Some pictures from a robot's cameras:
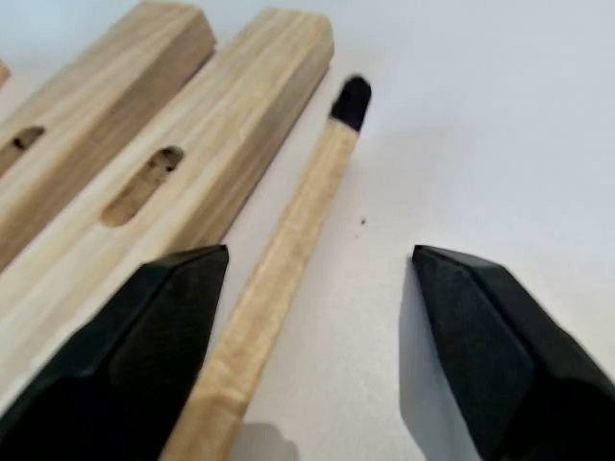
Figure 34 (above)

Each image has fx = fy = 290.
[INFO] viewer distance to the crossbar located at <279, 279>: 7.5 cm
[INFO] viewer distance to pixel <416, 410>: 7.6 cm
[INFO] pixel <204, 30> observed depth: 13.4 cm
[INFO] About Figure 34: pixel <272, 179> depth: 11.4 cm
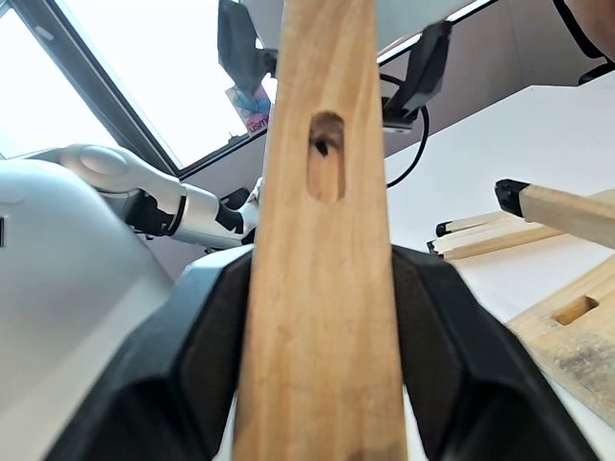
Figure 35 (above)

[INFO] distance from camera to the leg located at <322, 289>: 8.0 cm
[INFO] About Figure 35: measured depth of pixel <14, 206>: 19.9 cm
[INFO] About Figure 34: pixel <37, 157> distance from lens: 9.1 cm
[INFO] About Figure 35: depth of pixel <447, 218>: 47.3 cm
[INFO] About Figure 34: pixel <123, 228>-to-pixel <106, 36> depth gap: 3.8 cm
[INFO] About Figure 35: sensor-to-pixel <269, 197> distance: 8.9 cm
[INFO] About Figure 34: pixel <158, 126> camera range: 10.2 cm
